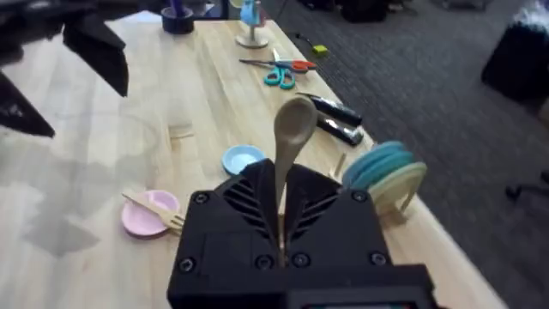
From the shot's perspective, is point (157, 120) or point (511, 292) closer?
point (157, 120)

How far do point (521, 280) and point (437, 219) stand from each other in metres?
0.422

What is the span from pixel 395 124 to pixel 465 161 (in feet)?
1.646

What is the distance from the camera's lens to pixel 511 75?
266.8 cm

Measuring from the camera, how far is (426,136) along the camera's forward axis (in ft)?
7.143

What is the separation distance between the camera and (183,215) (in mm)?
453

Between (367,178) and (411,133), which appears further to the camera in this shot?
(411,133)

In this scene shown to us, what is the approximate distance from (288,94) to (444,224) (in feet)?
4.318

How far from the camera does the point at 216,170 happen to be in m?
0.550

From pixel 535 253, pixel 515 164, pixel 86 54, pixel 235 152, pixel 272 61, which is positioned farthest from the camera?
pixel 515 164

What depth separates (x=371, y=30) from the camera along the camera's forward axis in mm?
3538

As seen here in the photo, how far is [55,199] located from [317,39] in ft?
9.937

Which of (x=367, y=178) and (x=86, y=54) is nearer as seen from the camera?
(x=86, y=54)

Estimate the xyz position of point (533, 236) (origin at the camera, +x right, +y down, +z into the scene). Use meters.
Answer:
(1.334, 0.453, 1.639)

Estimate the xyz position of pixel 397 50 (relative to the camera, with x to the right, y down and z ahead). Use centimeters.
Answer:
(122.2, -102.4, 321.4)

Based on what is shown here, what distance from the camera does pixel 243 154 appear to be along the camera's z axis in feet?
1.909

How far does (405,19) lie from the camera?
395.5 cm

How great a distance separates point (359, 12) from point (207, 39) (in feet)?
10.438

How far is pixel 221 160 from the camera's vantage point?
56.9 centimetres

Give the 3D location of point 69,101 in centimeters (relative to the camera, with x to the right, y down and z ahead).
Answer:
(-42.8, -9.9, 64.1)

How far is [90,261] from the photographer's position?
1.320 feet

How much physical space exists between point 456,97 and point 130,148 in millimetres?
2764

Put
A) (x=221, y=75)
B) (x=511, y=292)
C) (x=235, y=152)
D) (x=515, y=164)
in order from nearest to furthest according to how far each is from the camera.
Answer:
(x=235, y=152) < (x=221, y=75) < (x=511, y=292) < (x=515, y=164)
